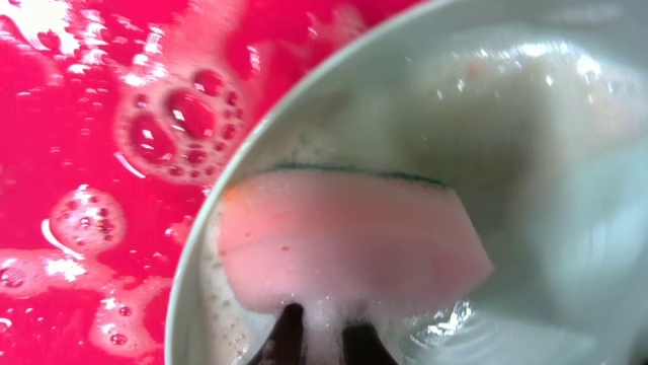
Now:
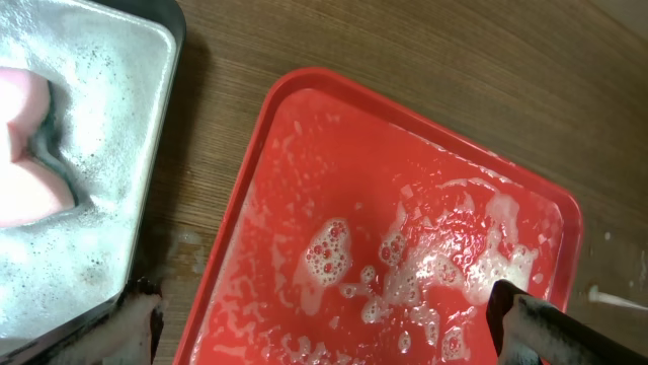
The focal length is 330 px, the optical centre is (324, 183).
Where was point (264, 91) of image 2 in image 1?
out of view
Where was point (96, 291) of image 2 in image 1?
out of view
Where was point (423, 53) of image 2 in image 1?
out of view
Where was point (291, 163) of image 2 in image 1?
out of view
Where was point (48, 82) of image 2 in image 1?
out of view
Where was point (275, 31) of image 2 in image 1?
out of view
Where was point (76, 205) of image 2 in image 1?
out of view
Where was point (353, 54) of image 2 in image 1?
out of view
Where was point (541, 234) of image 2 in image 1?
out of view
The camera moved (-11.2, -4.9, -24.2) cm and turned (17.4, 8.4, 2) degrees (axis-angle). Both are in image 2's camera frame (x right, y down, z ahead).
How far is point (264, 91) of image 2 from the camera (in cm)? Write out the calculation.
Same point in image 1: out of view, so can't triangulate
Depth ≈ 27.4 cm
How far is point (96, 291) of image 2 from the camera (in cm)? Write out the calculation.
Same point in image 1: out of view, so can't triangulate
Depth ≈ 23.0 cm
